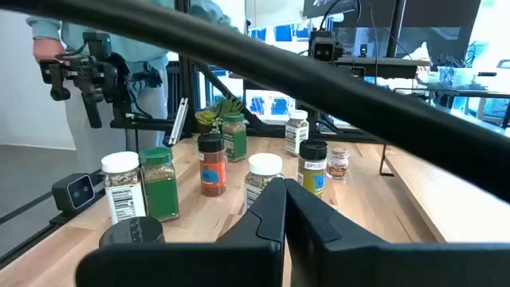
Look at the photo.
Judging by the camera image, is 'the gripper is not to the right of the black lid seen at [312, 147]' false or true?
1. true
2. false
1
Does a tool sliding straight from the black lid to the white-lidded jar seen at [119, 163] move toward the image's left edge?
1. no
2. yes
2
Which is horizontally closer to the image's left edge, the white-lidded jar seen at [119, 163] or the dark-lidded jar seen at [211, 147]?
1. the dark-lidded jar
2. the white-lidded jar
2
